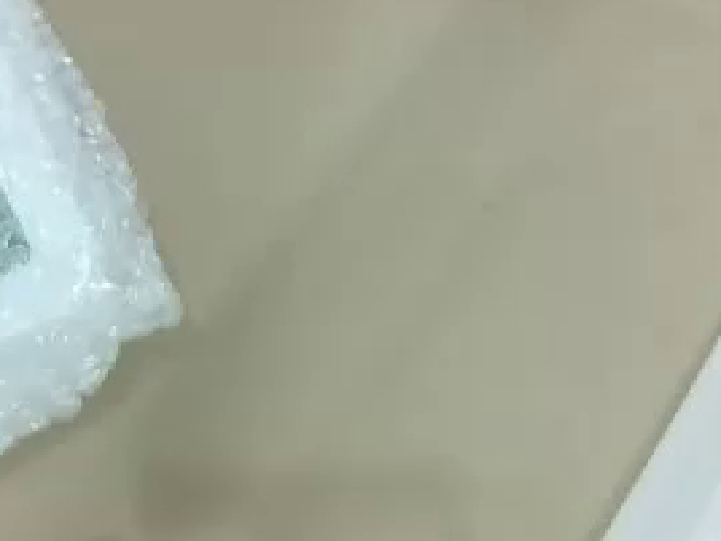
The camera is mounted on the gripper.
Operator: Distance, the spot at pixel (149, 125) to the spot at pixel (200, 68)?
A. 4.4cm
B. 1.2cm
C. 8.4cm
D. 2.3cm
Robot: D.
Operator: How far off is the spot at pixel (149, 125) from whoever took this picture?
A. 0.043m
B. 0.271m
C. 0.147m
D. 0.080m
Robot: B.
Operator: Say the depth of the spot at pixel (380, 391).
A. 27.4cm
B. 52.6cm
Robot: A.
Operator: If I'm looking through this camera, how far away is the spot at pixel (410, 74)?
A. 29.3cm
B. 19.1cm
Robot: A.
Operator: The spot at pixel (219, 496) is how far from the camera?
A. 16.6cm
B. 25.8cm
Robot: B.
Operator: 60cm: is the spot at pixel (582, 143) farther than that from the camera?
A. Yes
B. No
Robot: B.
